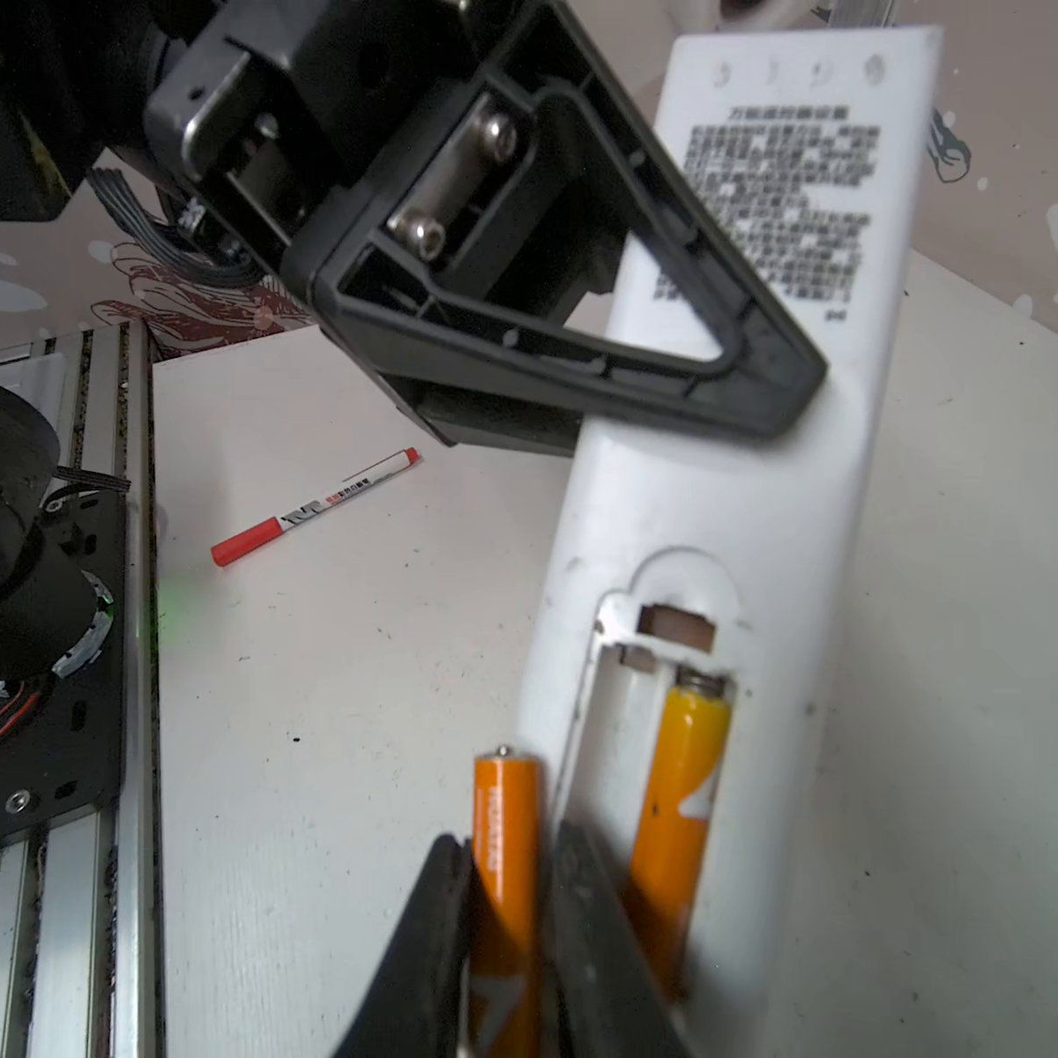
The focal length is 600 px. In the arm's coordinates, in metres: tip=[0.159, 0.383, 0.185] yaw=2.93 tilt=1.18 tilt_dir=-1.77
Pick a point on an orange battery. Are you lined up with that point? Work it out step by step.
Orange battery: at (674, 824)
Spot straight below the gripper: (504, 859)
Gap right in the image: about 0.025 m
Gap up in the image: about 0.000 m
Image right, in the arm's axes = (cos(yaw), sin(yaw)) = (cos(2.93), sin(2.93)) = (-0.978, 0.210)
Image up, in the arm's axes = (-sin(yaw), cos(yaw)) = (-0.210, -0.978)
Move = gap right * image right + gap up * image up = 0.025 * (-0.978, 0.210) + 0.000 * (-0.210, -0.978) = (-0.024, 0.005) m
Goal = tip + move = (0.159, 0.383) + (-0.024, 0.005) = (0.135, 0.388) m
Length of the move = sqrt((-0.024)^2 + 0.005^2) = 0.025 m
Lined up (within 0.02 m)? 0.025 >= 0.02, so no
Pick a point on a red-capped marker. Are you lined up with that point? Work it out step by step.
Red-capped marker: at (386, 468)
Spot straight below the gripper: (504, 859)
Gap right in the image: about -0.084 m
Gap up in the image: about 0.265 m
Image right, in the arm's axes = (cos(yaw), sin(yaw)) = (cos(2.93), sin(2.93)) = (-0.978, 0.210)
Image up, in the arm's axes = (-sin(yaw), cos(yaw)) = (-0.210, -0.978)
Move = gap right * image right + gap up * image up = -0.084 * (-0.978, 0.210) + 0.265 * (-0.210, -0.978) = (0.027, -0.277) m
Goal = tip + move = (0.159, 0.383) + (0.027, -0.277) = (0.186, 0.106) m
Length of the move = sqrt(0.027^2 + (-0.277)^2) = 0.278 m
Lined up (within 0.02 m)? 0.278 >= 0.02, so no
